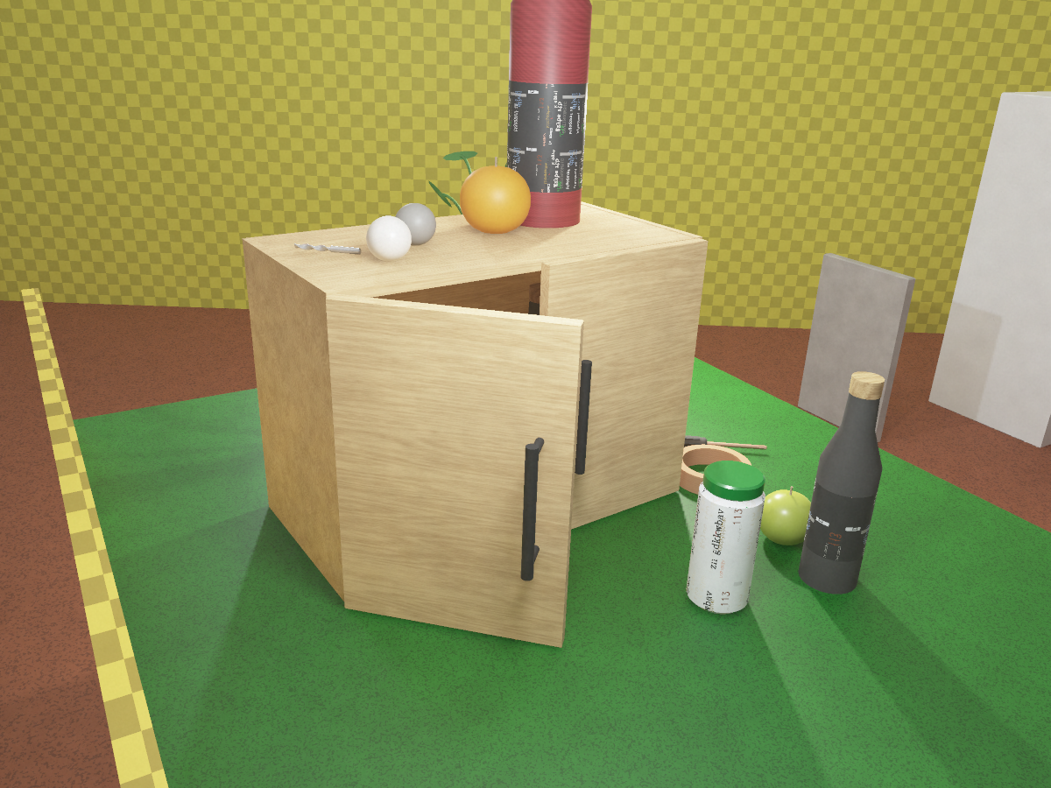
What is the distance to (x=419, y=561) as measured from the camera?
80.7 cm

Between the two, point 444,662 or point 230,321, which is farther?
point 230,321

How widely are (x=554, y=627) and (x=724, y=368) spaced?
2.80 meters

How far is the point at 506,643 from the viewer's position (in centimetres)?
81.4

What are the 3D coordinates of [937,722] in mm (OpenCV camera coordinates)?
(350, 280, 739)

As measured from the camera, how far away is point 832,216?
3.75 meters

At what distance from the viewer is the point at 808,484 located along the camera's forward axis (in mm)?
1115

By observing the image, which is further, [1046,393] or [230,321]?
[230,321]

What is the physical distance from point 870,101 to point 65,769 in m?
3.54

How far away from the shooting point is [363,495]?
792mm

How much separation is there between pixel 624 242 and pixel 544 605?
396 mm

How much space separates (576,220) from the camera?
39.69 inches

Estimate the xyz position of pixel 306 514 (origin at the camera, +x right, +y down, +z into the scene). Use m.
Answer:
(-0.230, 0.126, 0.909)

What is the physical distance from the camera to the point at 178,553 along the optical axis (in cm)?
93.0

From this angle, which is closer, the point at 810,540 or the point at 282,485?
the point at 810,540

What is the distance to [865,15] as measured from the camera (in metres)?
3.44

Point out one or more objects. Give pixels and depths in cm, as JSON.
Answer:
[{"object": "jar", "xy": [725, 536], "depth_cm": 82.3}]

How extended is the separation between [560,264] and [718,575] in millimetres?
339
